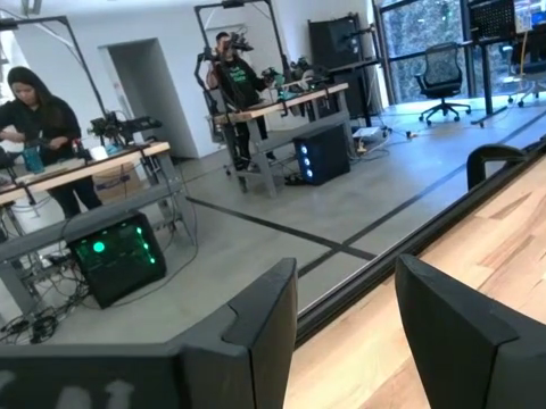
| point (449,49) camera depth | 4.49 metres |
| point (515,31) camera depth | 3.85 metres |
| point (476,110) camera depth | 4.75 metres |
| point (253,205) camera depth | 3.67 metres |
